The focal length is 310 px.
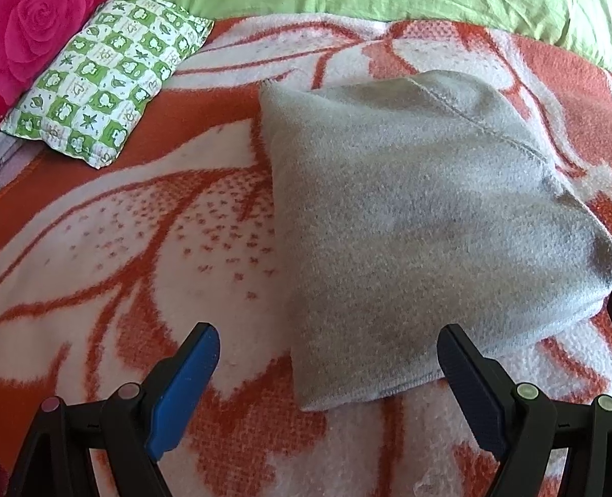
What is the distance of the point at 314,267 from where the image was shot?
179 mm

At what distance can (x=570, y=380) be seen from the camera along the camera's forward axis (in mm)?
147

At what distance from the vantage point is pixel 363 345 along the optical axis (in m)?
0.151

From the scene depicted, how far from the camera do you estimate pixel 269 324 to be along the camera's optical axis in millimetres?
211

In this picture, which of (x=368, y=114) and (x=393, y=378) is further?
(x=368, y=114)

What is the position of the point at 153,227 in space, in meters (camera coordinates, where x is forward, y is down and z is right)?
(0.278, -0.020, -0.148)

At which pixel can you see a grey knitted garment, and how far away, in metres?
[426,225], 0.180 metres

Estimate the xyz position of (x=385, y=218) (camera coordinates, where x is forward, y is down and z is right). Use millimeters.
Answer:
(186, -19, 48)

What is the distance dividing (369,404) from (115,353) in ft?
0.600

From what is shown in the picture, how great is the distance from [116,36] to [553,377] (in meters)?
0.679

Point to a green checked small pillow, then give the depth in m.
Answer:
(106,73), 0.350 m

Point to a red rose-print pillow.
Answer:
(4, 22)

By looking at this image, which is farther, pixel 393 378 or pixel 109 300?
pixel 109 300

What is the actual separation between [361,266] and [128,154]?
370 millimetres

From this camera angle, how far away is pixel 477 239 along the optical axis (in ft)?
0.565

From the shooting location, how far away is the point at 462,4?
0.339m

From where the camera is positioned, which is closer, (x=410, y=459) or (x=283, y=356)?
(x=410, y=459)

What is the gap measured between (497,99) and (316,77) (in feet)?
0.863

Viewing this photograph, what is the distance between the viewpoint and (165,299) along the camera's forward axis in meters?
0.226

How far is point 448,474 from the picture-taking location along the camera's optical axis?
126 millimetres
